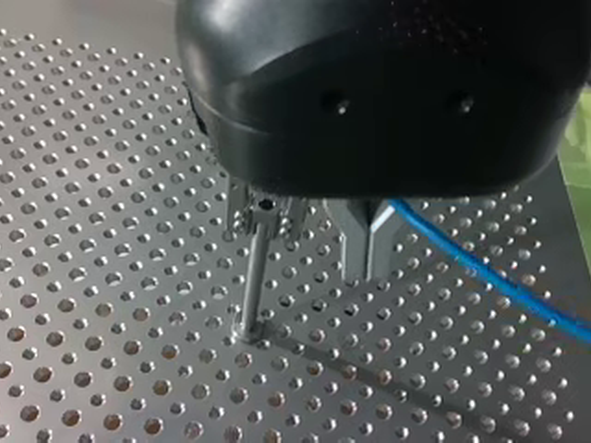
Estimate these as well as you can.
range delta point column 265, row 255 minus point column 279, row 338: -7.1 centimeters
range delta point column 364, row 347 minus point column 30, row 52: -9.9 centimeters
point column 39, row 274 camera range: 32.8 centimeters
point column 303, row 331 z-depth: 32.5 centimeters
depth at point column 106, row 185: 36.6 centimeters
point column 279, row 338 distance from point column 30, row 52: 28.3 centimeters
